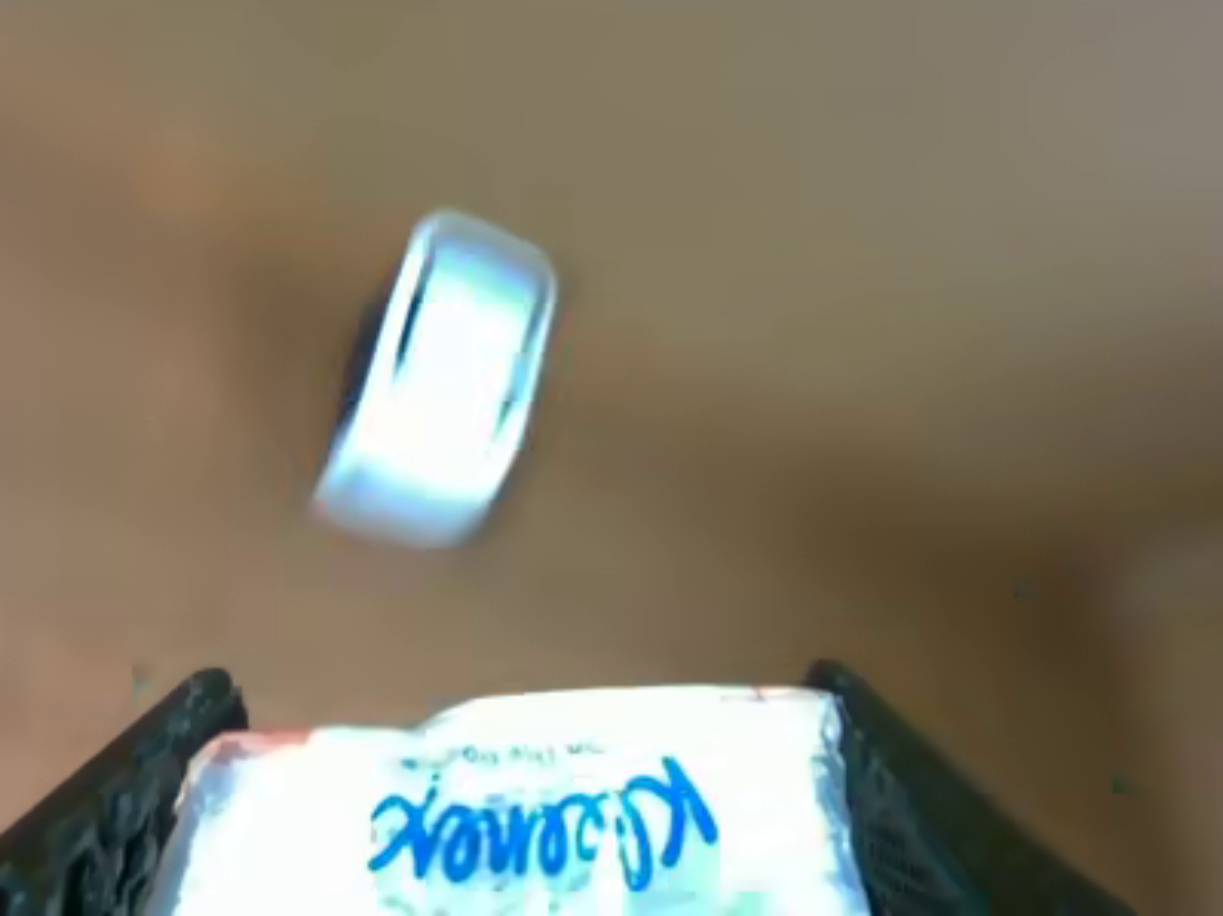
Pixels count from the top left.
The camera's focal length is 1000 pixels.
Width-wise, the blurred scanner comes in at 3.9 inches.
